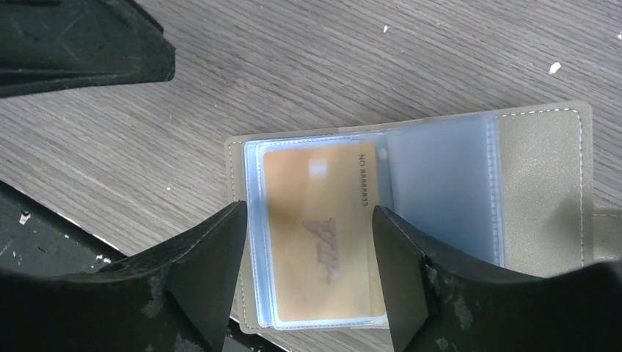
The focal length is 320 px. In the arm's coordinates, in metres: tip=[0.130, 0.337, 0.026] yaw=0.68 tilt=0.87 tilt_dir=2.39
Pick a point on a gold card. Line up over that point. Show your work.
Gold card: pixel (320, 180)
Where the gripper would land: (306, 212)
Gap right in the picture ≈ 0.007 m
Gap up in the picture ≈ 0.016 m
Picture right, in the arm's axes = (cos(yaw), sin(yaw)) = (cos(0.68), sin(0.68)) = (0.778, 0.629)
Picture up, in the arm's axes = (-sin(yaw), cos(yaw)) = (-0.629, 0.778)
Move = gap right × picture right + gap up × picture up = 0.007 × (0.778, 0.629) + 0.016 × (-0.629, 0.778) = (-0.005, 0.017) m
Target = tip + move = (0.130, 0.337) + (-0.005, 0.017) = (0.125, 0.354) m
Length of the move = √((-0.005)² + 0.017²) = 0.018 m
Lined up already (within 0.02 m)? 0.018 < 0.02, so yes
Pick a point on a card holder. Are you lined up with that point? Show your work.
Card holder: pixel (419, 169)
Where the gripper would land: (306, 212)
Gap right in the picture ≈ 0.050 m
Gap up in the picture ≈ 0.022 m
Picture right, in the arm's axes = (cos(yaw), sin(yaw)) = (cos(0.68), sin(0.68)) = (0.778, 0.629)
Picture up, in the arm's axes = (-sin(yaw), cos(yaw)) = (-0.629, 0.778)
Move = gap right × picture right + gap up × picture up = 0.050 × (0.778, 0.629) + 0.022 × (-0.629, 0.778) = (0.025, 0.049) m
Target = tip + move = (0.130, 0.337) + (0.025, 0.049) = (0.155, 0.386) m
Length of the move = √(0.025² + 0.049²) = 0.055 m
Lined up (within 0.02 m)? 0.055 ≥ 0.02, so no
